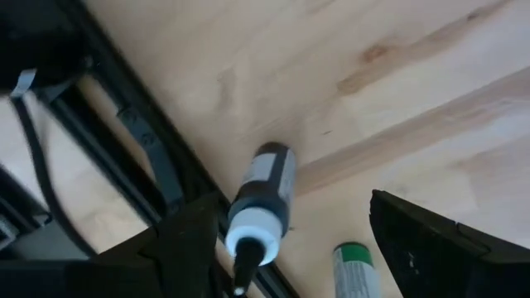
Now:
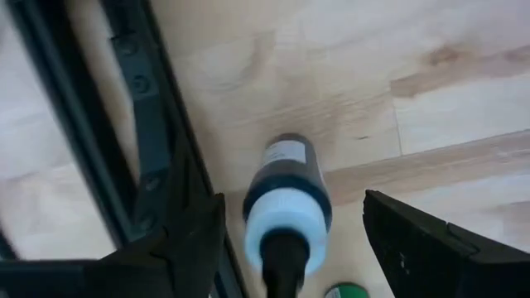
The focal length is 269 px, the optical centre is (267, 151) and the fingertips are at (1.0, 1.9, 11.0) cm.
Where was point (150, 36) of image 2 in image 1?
[142, 100]
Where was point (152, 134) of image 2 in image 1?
[166, 173]
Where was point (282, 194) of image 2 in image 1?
[248, 213]
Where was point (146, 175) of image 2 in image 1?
[169, 203]
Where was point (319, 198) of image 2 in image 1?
[275, 210]
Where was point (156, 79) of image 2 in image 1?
[156, 133]
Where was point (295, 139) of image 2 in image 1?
[269, 151]
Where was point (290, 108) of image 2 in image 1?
[264, 123]
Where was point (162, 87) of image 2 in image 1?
[162, 136]
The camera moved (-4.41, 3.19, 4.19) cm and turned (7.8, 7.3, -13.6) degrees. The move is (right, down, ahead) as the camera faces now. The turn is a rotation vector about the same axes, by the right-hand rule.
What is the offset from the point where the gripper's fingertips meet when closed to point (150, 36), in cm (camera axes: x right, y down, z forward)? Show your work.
In image 1: (142, 100)
Lens distortion: small
Without the rotation = (142, 100) rotated by (-7.8, -7.3, 13.6) degrees = (114, 102)
Shift in y = 102 - 36 = 66 px
Pixels from centre = 102 - 151 = -49 px
Depth = (focal length * move down - pixels from centre * move ahead) / shift = (269 * 3.19 - (-49) * 4.19) / 66 = (858.11 - (-205.31)) / 66 = 1063.42 / 66 = 16.1 cm
Right of the camera ~ -7.1 cm
Down from the camera ~ -7.0 cm
From the fingertips = (right, down, depth) - fingertips = (-7.1, -7.0, 16.1) - (1.0, 1.9, 11.0) = (-8.1, -8.9, 5.1) cm
If I closed now, would that point be between the fingertips? no
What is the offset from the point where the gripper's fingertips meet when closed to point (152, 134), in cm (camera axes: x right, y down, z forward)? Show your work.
In image 1: (166, 173)
Lens distortion: small
Without the rotation = (166, 173) rotated by (-7.8, -7.3, 13.6) degrees = (116, 182)
Shift in y = 182 - 134 = 48 px
Pixels from centre = 182 - 151 = 31 px
Depth = (focal length * move down - pixels from centre * move ahead) / shift = (269 * 3.19 - 31 * 4.19) / 48 = (858.11 - 129.89) / 48 = 728.22 / 48 = 15.2 cm
Right of the camera = (x - centre x) * depth / focal length = (152 - 267) * 15.2 / 269 = -6.5 cm
Down from the camera = (y - centre y) * depth / focal length = (134 - 151) * 15.2 / 269 = -1.0 cm
From the fingertips = (right, down, depth) - fingertips = (-6.5, -1.0, 15.2) - (1.0, 1.9, 11.0) = (-7.5, -2.9, 4.2) cm
If I closed now, would that point be between the fingertips? no
